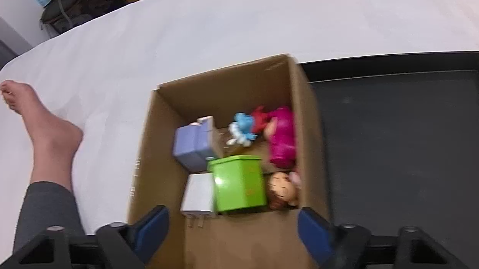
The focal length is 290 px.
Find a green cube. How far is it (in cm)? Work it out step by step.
Location: (238, 175)
Endpoints: (233, 155), (241, 208)
Span in the image = √((241 − 233)² + (208 − 155)²) = 54 px
Physical span ≈ 4.9 cm
Distance = focal length × physical span / span in the image = 290 × 4.9 / 54 = 26.3 cm
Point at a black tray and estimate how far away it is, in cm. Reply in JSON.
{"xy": [420, 149], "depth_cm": 25.2}
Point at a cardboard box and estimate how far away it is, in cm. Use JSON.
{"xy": [240, 250], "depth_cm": 27.0}
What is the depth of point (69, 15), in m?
1.253
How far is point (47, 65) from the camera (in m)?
0.745
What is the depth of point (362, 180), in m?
0.266
